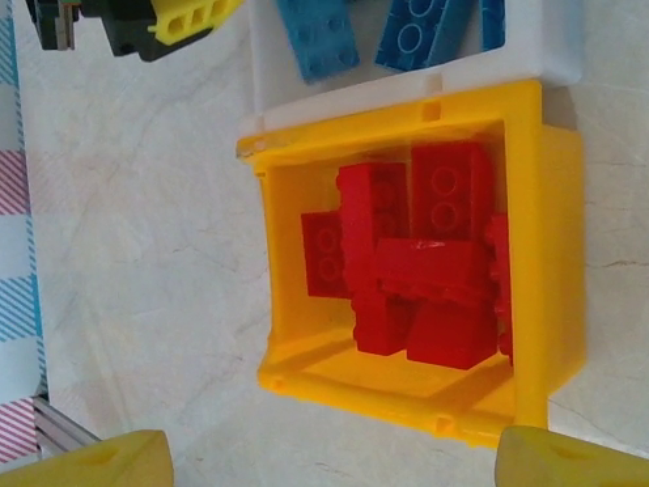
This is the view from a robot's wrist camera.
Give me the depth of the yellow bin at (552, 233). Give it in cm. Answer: 17.6cm
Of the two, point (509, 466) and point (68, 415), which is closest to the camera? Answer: point (509, 466)
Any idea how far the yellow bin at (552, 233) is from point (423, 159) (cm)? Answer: 7.9cm
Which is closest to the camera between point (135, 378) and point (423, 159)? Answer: point (423, 159)
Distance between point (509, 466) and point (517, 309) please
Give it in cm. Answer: 8.5cm
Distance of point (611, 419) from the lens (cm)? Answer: 21.7cm
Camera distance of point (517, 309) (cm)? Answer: 16.4cm
